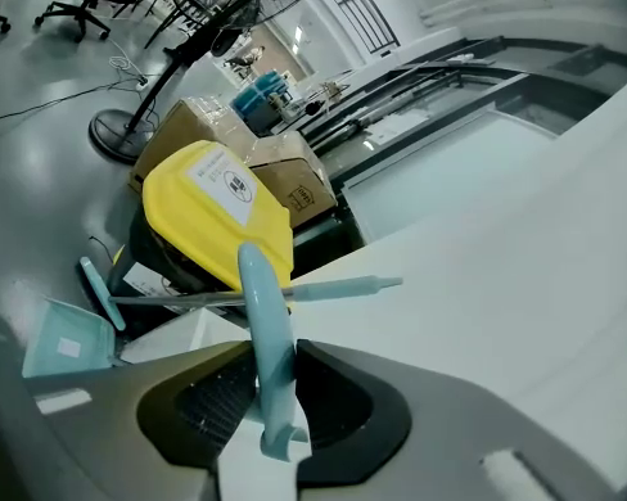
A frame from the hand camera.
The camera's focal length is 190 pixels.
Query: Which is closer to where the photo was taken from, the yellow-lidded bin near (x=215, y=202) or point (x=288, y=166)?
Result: yellow-lidded bin near (x=215, y=202)
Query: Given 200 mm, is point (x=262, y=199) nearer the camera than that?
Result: Nope
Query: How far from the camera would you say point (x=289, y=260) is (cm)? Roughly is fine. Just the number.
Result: 47
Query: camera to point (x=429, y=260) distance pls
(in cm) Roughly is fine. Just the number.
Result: 32
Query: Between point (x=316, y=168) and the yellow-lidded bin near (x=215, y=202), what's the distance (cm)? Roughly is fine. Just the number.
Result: 61
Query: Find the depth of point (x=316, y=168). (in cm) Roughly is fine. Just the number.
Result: 82
